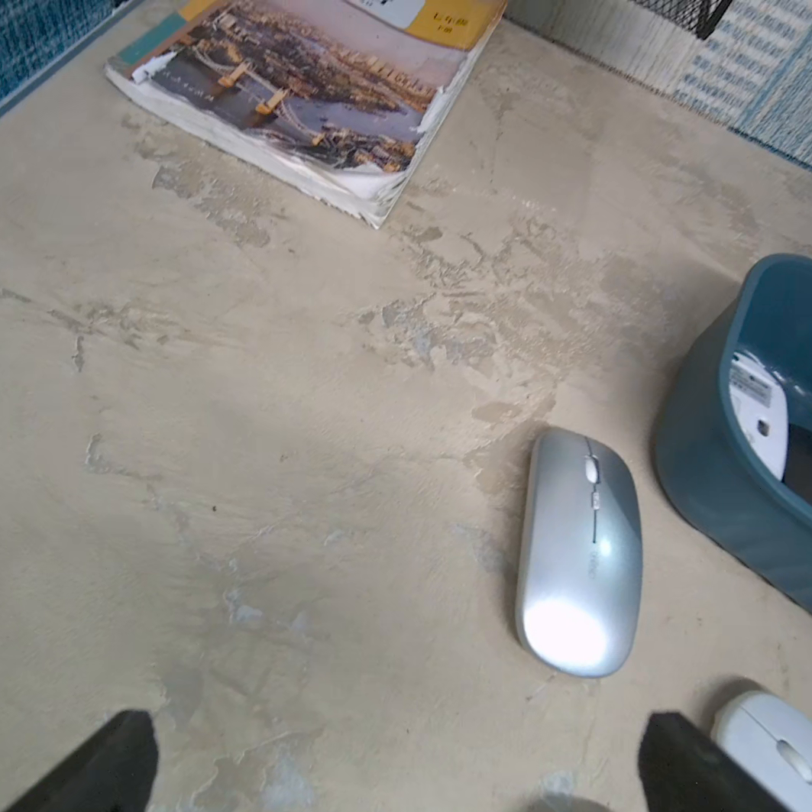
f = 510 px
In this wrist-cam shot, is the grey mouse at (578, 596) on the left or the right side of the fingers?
right
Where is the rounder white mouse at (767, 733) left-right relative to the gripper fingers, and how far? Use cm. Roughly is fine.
15 right
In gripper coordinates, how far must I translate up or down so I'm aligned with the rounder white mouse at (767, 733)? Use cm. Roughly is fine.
11 down
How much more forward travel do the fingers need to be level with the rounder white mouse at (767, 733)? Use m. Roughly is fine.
0.08
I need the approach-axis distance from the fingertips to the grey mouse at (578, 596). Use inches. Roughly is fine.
4
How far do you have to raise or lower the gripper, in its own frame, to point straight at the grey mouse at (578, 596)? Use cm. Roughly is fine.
6 down
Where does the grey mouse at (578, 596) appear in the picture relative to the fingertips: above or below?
above
